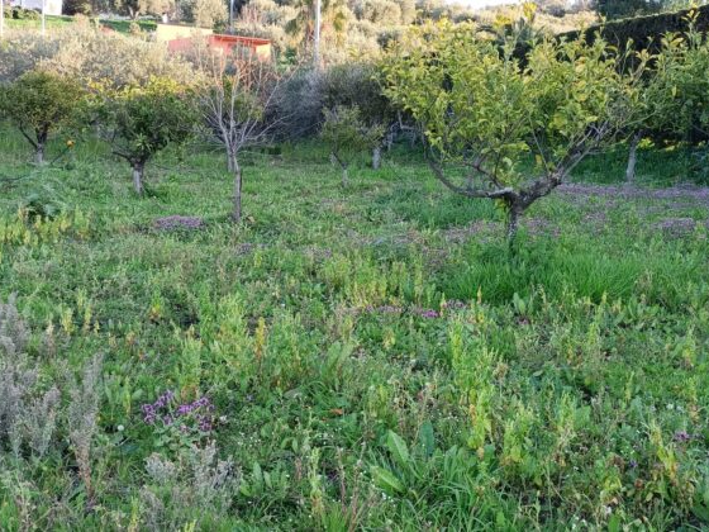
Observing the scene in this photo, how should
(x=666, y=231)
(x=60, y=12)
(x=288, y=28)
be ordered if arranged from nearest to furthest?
1. (x=666, y=231)
2. (x=288, y=28)
3. (x=60, y=12)

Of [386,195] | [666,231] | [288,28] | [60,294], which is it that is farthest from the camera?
[288,28]

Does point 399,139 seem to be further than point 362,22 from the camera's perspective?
No

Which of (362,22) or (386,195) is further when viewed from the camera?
(362,22)

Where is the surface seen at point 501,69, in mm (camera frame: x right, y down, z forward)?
(1400, -1866, 6213)

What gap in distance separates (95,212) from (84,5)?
5609 centimetres

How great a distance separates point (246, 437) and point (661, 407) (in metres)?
2.24

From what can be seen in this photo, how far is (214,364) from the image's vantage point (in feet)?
13.4

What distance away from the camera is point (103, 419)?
3.45 metres

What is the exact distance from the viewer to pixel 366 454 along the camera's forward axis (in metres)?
3.12

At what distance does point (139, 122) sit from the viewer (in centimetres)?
1266

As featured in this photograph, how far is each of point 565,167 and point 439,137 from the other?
1.40m

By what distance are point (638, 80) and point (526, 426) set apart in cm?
563

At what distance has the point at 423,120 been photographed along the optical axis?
6.76m

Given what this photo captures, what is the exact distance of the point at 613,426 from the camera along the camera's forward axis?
3200mm

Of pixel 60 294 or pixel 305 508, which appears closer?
pixel 305 508

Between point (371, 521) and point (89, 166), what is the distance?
15948mm

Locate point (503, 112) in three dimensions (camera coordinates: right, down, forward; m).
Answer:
(1.39, -1.43, 6.11)

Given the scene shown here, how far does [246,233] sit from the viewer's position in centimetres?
866

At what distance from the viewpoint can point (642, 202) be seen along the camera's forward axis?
11171 mm

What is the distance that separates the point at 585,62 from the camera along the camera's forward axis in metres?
6.64

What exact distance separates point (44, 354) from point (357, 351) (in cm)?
199

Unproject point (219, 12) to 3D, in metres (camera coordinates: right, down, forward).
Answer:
(-11.26, -21.30, 56.14)
